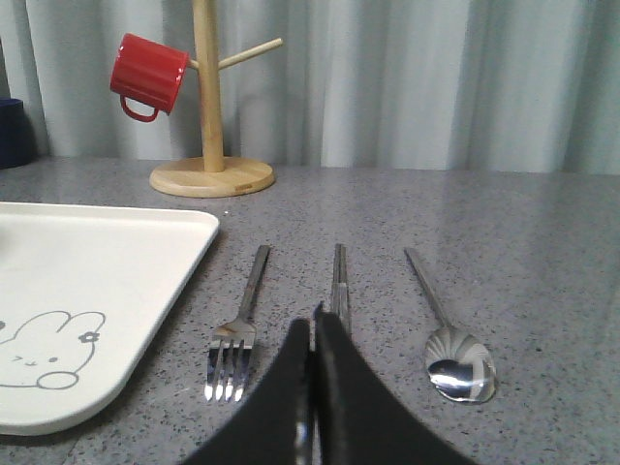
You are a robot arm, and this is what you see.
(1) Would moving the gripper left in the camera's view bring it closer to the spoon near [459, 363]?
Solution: no
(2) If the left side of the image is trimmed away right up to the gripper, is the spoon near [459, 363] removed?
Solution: no
